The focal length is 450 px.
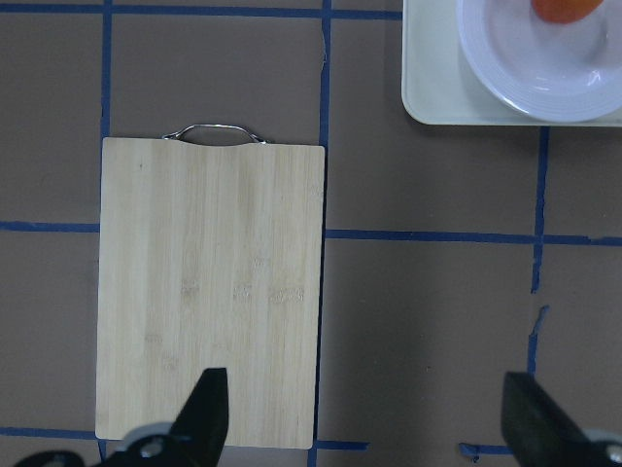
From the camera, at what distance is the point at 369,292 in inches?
19.91

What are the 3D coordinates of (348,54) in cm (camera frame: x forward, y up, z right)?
(49.6, 19.8, 3.8)

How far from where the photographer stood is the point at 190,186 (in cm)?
49.5

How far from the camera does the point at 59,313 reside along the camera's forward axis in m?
0.52

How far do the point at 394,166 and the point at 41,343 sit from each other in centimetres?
45.0

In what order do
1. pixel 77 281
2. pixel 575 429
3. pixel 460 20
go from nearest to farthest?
pixel 575 429
pixel 460 20
pixel 77 281

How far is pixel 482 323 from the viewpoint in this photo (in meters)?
0.50

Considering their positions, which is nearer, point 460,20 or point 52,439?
point 460,20

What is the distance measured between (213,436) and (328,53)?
450 millimetres

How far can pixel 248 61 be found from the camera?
498 mm

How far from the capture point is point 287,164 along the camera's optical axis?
1.612 feet

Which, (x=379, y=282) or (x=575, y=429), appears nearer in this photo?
(x=575, y=429)

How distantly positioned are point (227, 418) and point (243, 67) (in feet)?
1.41

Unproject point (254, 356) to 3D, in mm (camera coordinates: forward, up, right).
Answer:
(499, -134, -66)

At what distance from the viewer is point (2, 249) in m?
0.51

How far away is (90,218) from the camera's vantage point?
0.51 meters

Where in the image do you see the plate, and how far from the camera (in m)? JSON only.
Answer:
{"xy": [545, 78], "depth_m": 0.490}

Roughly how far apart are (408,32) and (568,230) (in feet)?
0.91
